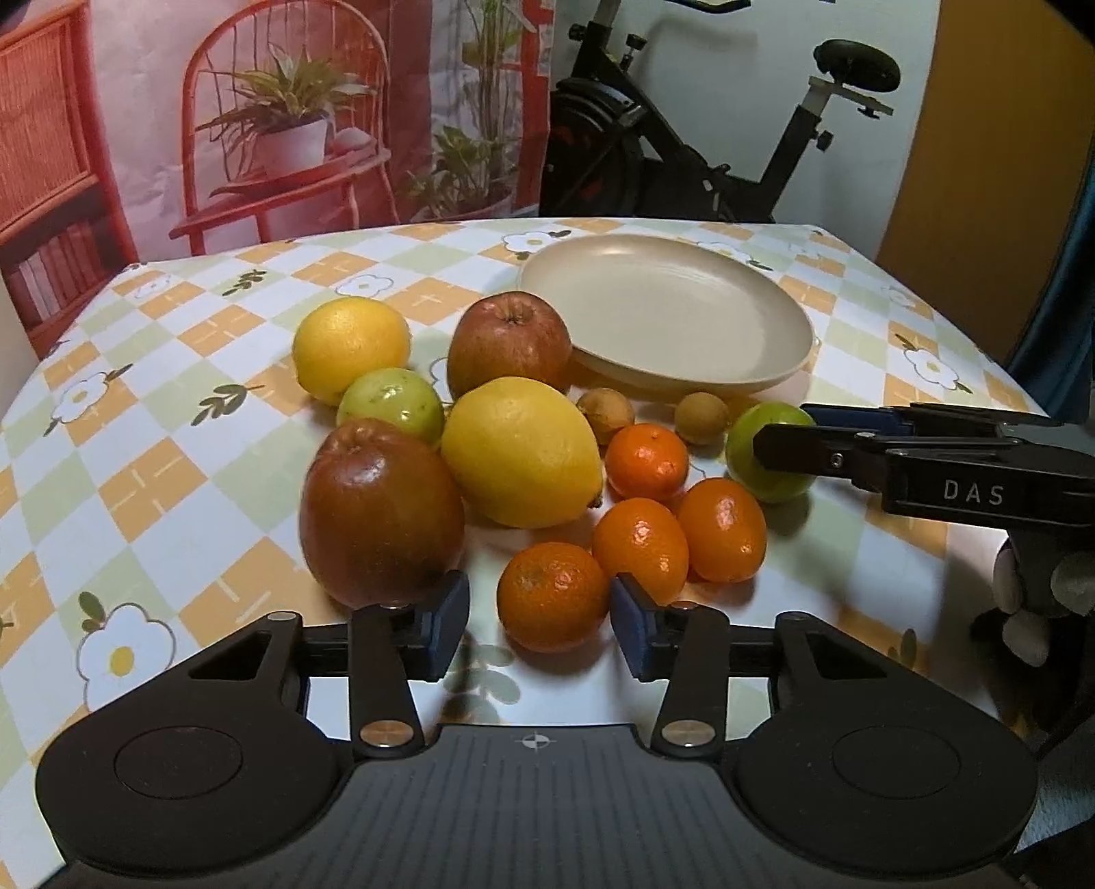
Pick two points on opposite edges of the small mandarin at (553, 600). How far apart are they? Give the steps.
Actual size ≈ 3.5 cm
Endpoints: (553, 541), (553, 653)
Size in the image = 653 − 541 = 112 px
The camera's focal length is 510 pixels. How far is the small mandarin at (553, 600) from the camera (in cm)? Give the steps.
Depth = focal length × actual size ÷ size in the image = 510 × 3.5 ÷ 112 = 15.9 cm
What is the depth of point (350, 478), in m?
0.151
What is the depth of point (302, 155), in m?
0.696
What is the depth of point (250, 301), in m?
0.340
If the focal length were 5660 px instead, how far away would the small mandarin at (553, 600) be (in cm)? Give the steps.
Depth = focal length × actual size ÷ size in the image = 5660 × 3.5 ÷ 112 = 176.9 cm
